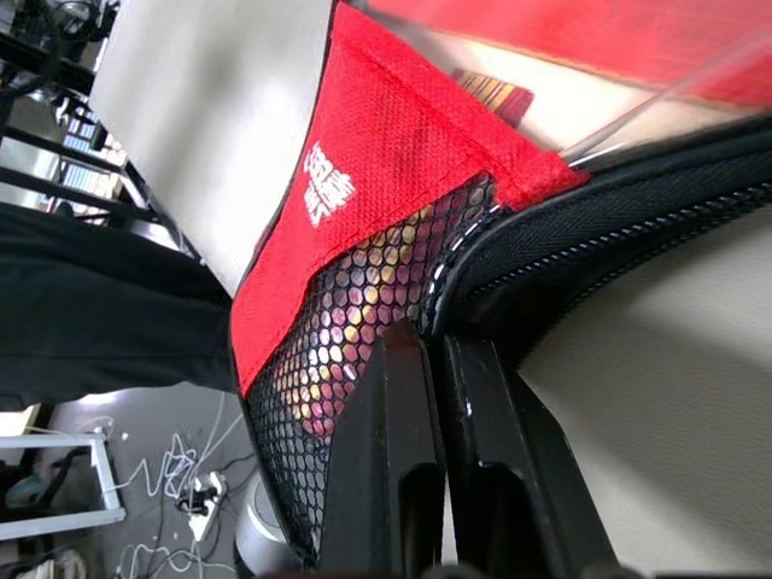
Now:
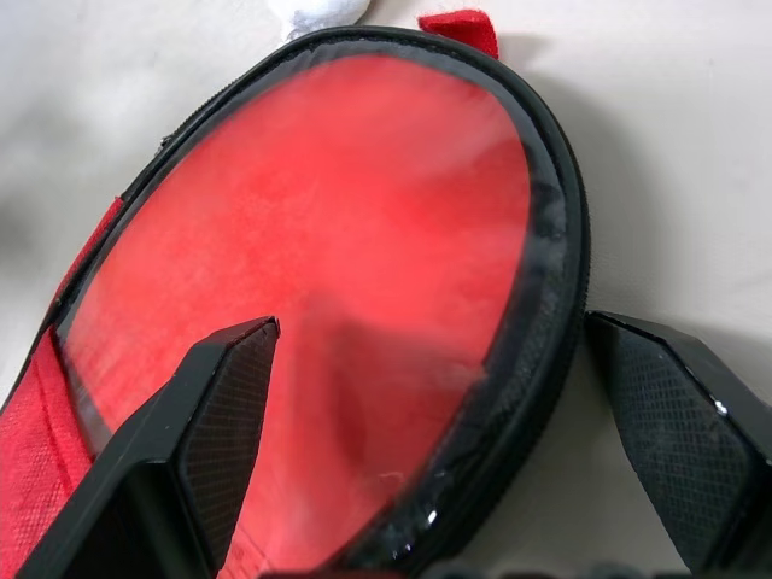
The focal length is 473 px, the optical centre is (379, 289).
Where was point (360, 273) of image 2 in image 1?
out of view
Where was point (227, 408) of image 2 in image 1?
on the gripper
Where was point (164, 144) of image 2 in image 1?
out of view
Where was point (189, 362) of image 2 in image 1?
on the gripper
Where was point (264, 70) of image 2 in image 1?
out of view
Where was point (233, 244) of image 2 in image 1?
out of view
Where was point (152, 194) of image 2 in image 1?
out of view
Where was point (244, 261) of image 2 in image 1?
out of view
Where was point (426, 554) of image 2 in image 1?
on the gripper
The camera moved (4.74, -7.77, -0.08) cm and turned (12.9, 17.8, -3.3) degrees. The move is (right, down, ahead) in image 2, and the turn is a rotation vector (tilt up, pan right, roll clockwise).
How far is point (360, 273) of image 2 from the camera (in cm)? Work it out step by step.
Same point in image 1: out of view, so can't triangulate
Depth ≈ 11.7 cm
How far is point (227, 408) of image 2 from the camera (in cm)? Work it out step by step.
Same point in image 1: it moves with the camera, so can't triangulate
Depth ≈ 7.3 cm
